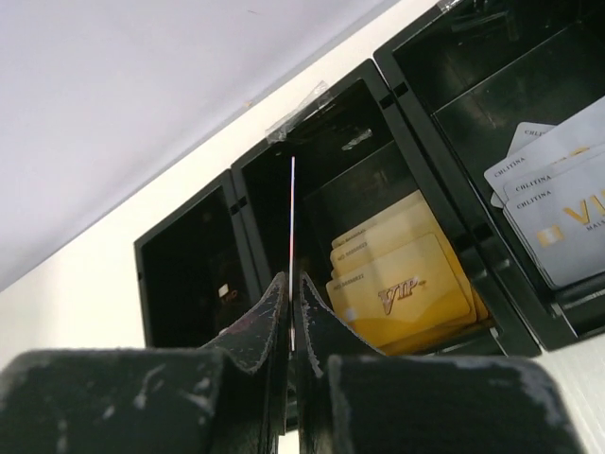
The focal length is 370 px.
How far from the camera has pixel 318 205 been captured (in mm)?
306

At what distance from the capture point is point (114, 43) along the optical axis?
0.319 meters

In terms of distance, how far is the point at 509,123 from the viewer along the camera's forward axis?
0.760 feet

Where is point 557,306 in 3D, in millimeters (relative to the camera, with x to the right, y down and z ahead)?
(117, 35, 169)

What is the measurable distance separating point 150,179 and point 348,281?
333mm

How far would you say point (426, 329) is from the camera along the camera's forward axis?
0.746 ft

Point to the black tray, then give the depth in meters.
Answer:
(274,166), 0.264 meters

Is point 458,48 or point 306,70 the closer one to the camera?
point 458,48

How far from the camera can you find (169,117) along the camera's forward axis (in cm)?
41.0

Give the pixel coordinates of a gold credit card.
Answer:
[292,213]

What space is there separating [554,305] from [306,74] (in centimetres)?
29.9

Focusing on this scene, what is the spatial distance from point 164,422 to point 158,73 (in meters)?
0.388

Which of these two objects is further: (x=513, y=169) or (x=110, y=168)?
(x=110, y=168)

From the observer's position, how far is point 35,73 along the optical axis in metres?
0.326

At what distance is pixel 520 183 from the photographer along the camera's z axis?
213 mm

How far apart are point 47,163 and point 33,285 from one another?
0.932 ft

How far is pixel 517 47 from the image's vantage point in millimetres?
227

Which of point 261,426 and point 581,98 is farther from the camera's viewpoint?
point 581,98

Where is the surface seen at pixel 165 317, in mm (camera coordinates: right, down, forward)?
(-109, 70, 296)
